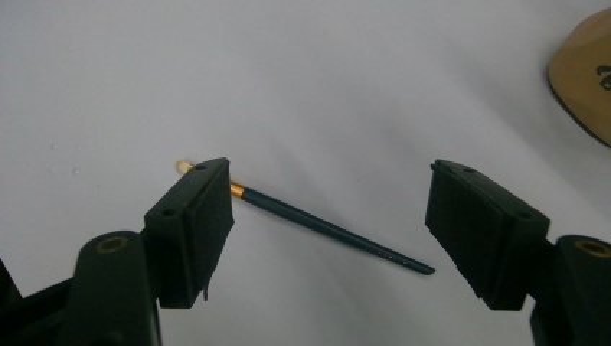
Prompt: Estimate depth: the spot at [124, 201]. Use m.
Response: Around 0.176 meters.

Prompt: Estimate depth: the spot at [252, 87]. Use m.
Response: Around 0.193 meters.

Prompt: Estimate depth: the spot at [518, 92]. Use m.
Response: Around 0.191 meters.

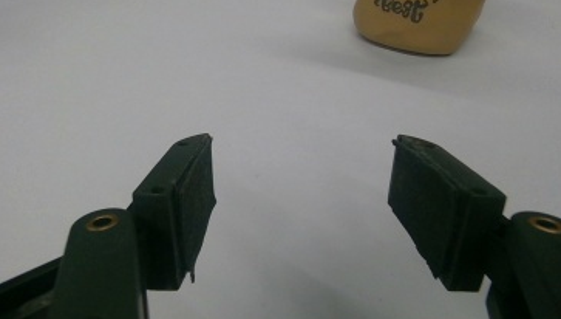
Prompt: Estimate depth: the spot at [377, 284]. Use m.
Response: Around 0.133 meters.

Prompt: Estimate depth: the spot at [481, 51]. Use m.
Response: Around 0.222 meters.

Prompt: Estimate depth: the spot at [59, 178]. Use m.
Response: Around 0.191 meters.

